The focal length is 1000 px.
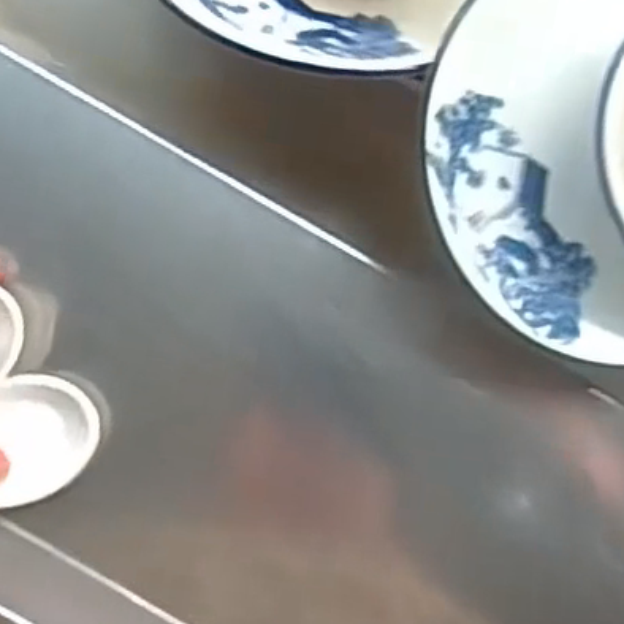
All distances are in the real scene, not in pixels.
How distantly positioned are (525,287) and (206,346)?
0.135 metres

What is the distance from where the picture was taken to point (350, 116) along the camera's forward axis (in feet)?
1.295

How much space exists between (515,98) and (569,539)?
166 mm

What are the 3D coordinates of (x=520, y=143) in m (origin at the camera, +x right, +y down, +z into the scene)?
(0.075, -0.061, 0.352)

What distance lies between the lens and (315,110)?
0.397 m

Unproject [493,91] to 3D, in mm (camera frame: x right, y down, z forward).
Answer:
(65, -79, 346)

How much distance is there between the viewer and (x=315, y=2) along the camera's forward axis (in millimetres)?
368

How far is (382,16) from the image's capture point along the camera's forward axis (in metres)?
0.367

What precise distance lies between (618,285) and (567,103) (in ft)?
0.228

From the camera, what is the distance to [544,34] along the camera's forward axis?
345mm

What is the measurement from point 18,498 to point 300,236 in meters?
0.136

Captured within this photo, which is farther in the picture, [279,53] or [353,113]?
[353,113]

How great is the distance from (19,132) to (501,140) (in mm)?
185

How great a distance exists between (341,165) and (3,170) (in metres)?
0.133

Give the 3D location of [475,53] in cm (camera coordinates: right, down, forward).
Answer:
(5.7, -9.0, 33.6)

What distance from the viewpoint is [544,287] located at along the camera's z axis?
0.356 metres

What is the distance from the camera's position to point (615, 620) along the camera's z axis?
38.4cm

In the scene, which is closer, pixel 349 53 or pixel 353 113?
pixel 349 53

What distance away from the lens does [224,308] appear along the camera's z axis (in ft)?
1.332

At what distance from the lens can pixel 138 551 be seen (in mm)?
456
